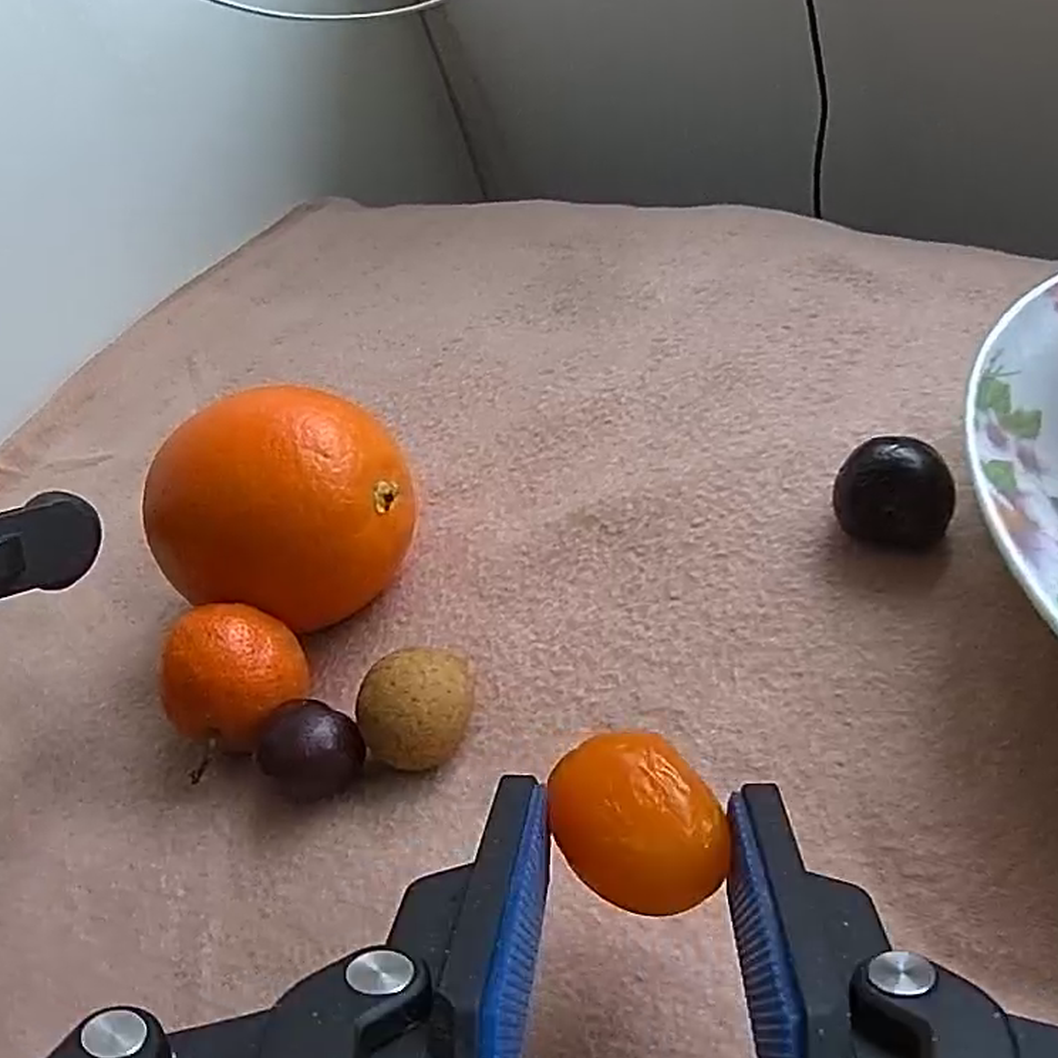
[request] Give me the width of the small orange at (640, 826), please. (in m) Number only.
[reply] 0.028
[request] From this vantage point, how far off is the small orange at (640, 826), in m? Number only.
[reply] 0.112
